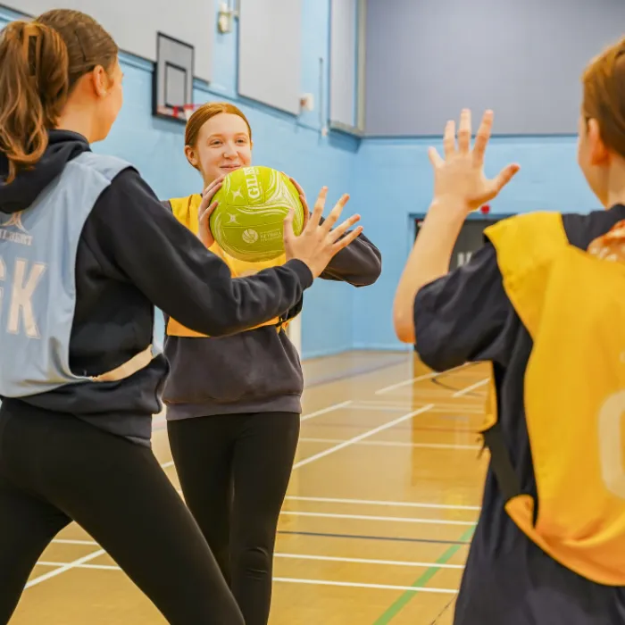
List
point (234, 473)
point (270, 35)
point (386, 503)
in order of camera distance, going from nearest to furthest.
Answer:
point (234, 473) < point (386, 503) < point (270, 35)

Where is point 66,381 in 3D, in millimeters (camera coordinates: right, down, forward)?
(-467, 131, 2016)

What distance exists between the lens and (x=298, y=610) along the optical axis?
3.97 m

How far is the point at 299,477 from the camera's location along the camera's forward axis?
6488mm

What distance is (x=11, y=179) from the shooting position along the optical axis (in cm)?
204

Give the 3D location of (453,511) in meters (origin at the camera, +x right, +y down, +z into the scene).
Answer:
(0.74, 1.05, 5.58)

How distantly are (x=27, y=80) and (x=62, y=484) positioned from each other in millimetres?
776

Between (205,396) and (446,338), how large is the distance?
4.97 feet

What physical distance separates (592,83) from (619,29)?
48.3 feet

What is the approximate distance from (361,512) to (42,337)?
12.4ft

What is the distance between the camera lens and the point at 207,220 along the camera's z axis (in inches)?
113

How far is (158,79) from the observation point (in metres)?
9.82

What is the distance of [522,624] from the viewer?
1.51 metres

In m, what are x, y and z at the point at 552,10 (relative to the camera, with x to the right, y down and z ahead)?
(3.50, -4.41, 15.48)

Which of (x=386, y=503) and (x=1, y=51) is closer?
(x=1, y=51)

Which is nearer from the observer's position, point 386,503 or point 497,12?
point 386,503

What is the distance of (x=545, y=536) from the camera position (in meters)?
1.49

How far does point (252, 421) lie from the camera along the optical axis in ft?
9.64

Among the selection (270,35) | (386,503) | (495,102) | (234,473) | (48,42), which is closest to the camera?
(48,42)

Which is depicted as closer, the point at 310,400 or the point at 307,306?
the point at 310,400

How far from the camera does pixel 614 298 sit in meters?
1.45

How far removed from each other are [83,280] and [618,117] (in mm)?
1037

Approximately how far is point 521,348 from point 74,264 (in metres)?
0.91
